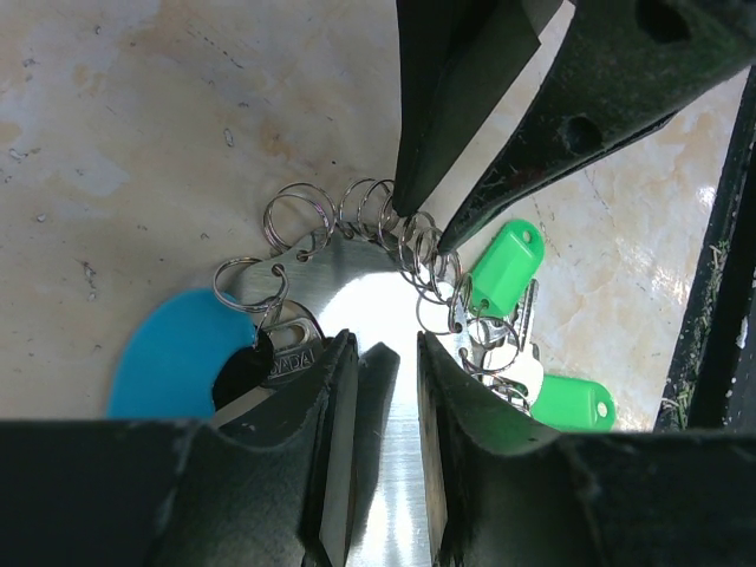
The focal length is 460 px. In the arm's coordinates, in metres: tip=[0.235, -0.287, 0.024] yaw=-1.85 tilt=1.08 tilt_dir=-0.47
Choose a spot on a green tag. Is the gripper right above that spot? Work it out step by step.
Green tag: at (504, 271)
Spot straight below the gripper: (374, 345)
Offset right in the picture ~ 0.054 m
Offset up in the picture ~ 0.030 m
Picture right, in the arm's axes = (cos(yaw), sin(yaw)) = (cos(-1.85), sin(-1.85)) = (-0.276, -0.961)
Picture up, in the arm's axes = (-sin(yaw), cos(yaw)) = (0.961, -0.276)
Move = offset right * picture right + offset up * picture up = 0.054 * (-0.276, -0.961) + 0.030 * (0.961, -0.276) = (0.014, -0.060) m
New position = tip + move = (0.235, -0.287) + (0.014, -0.060) = (0.249, -0.347) m
Distance to move = sqrt(0.014**2 + (-0.060)**2) = 0.062 m
Lined up (within 0.02 m)? 0.062 >= 0.02, so no
